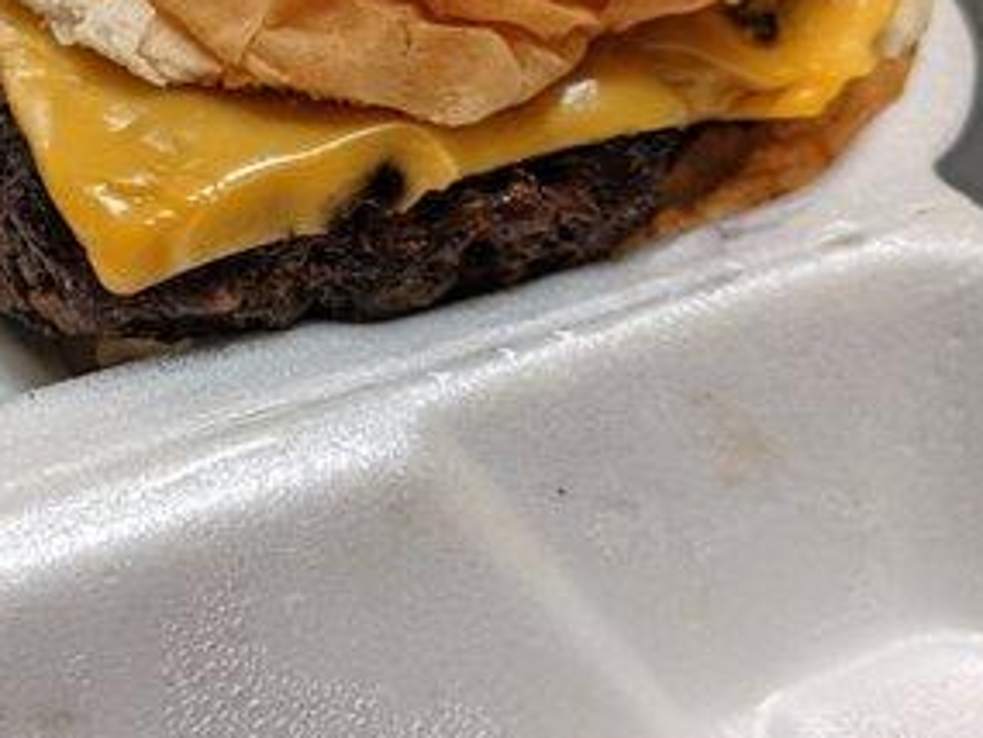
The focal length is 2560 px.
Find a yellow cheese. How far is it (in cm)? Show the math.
Location: (329, 153)
Endpoints: (46, 174), (874, 43)
Size in the image = √((874 − 46)² + (174 − 43)²) = 838 px
Physical size ≈ 8.4 cm
Distance from the camera = focal length × physical size / size in the image = 2560 × 8.4 / 838 = 25.7 cm
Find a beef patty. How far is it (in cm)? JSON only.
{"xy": [243, 287], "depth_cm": 26.1}
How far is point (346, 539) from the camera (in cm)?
25.4
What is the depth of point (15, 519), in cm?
24.7
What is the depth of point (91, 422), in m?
0.258
